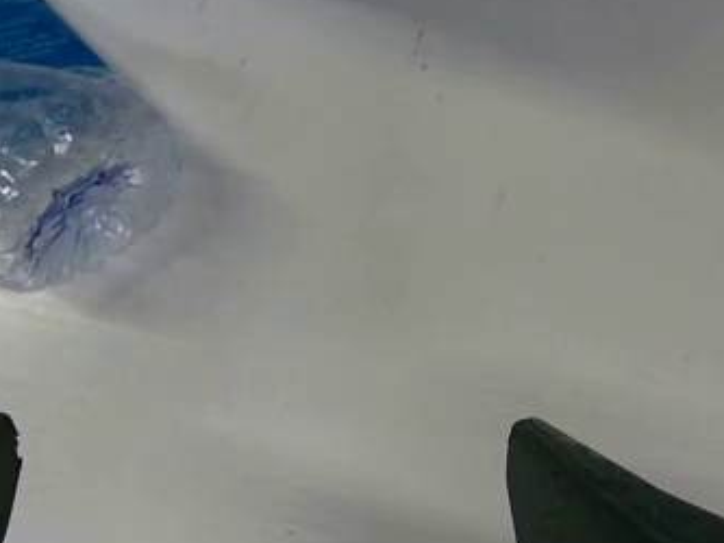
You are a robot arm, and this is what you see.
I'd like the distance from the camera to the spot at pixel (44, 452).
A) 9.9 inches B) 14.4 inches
A
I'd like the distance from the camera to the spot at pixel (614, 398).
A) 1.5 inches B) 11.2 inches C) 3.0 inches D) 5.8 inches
B
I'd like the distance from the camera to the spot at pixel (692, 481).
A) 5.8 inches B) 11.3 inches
B
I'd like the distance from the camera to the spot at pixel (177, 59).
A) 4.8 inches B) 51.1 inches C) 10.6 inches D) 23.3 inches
C
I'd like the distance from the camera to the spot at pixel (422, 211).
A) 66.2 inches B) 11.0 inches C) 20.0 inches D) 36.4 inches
B
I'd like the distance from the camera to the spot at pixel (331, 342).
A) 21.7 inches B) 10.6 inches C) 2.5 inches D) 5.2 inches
B
